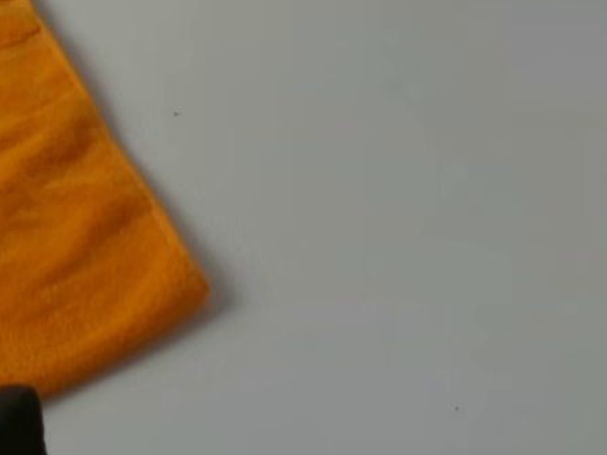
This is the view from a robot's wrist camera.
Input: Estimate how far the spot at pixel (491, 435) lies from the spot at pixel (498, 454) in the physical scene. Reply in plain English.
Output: Between the spot at pixel (498, 454) and the spot at pixel (491, 435), the distance is 1 cm.
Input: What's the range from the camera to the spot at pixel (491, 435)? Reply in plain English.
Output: From the viewpoint of this photo, the spot at pixel (491, 435) is 40 cm away.
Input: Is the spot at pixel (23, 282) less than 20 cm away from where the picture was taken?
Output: No
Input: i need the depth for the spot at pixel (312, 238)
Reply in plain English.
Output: Measured from the camera, the spot at pixel (312, 238) is 48 cm away.
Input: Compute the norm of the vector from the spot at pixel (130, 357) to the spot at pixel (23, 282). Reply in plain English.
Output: Measured in 3D, the distance from the spot at pixel (130, 357) to the spot at pixel (23, 282) is 7 cm.
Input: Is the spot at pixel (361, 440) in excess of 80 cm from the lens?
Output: No
